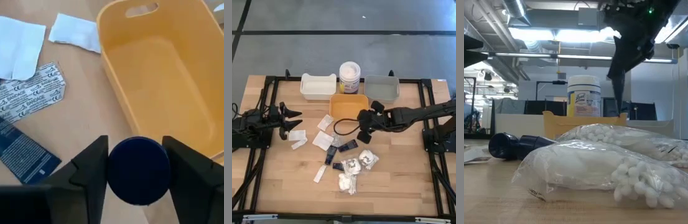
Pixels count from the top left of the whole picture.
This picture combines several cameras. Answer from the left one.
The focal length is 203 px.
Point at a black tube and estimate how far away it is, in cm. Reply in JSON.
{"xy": [139, 170], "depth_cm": 8.5}
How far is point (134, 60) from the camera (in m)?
0.294
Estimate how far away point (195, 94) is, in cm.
29.7
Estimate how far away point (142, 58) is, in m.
0.298
